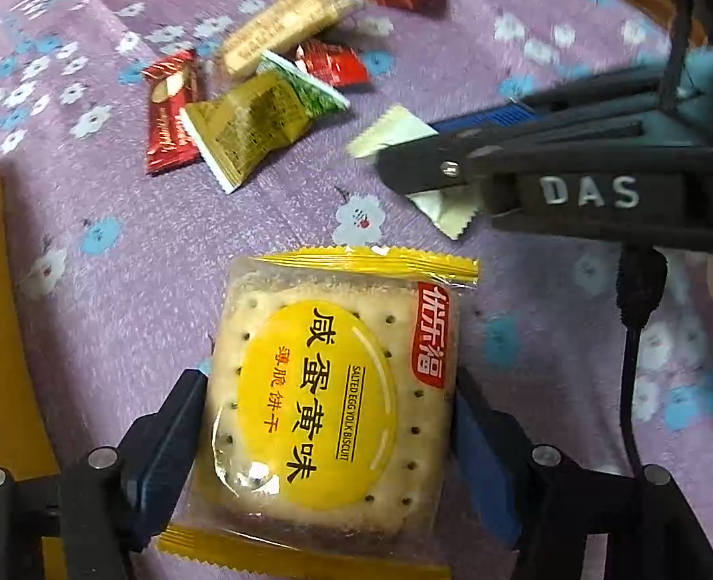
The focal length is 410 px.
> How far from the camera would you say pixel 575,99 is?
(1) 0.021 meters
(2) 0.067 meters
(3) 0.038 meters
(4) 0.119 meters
4
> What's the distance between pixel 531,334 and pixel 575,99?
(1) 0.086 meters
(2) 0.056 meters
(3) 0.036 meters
1
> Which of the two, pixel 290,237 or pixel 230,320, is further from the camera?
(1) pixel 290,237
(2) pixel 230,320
1
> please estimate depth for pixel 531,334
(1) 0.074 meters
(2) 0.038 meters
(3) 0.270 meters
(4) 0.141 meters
4
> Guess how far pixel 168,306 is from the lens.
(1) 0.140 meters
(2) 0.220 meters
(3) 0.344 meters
1
